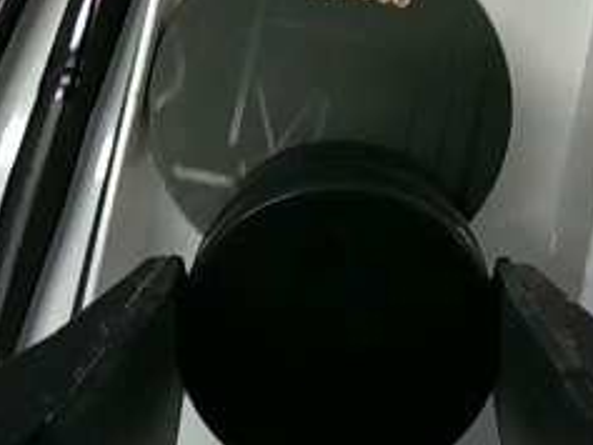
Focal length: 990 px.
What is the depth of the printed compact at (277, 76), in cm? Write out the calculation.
Physical span ~ 5.8 cm
Endpoints: (147, 83), (507, 66)
Apparent span = sqrt((507 - 147)**2 + (83 - 66)**2) = 360 px
Depth = focal length * physical span / apparent span = 990 * 5.8 / 360 = 15.9 cm
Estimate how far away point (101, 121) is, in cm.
19.2
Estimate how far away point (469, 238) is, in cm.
14.0
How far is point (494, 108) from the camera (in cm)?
15.7
